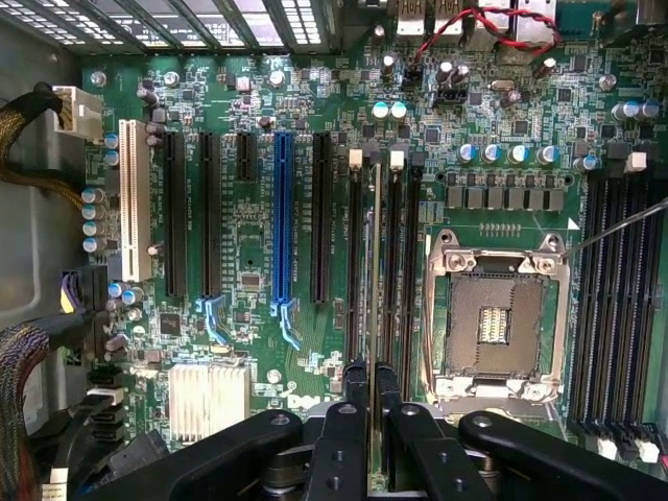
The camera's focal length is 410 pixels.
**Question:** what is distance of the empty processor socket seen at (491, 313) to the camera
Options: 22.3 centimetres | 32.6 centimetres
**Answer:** 22.3 centimetres

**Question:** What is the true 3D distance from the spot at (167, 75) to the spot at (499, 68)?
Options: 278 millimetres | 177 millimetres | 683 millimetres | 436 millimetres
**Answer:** 177 millimetres

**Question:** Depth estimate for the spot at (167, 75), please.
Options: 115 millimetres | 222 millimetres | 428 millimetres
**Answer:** 222 millimetres

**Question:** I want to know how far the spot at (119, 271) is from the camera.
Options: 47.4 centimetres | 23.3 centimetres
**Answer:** 23.3 centimetres

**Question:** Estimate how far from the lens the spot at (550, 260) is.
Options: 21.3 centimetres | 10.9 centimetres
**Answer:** 21.3 centimetres

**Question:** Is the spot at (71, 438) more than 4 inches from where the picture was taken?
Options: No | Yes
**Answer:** Yes

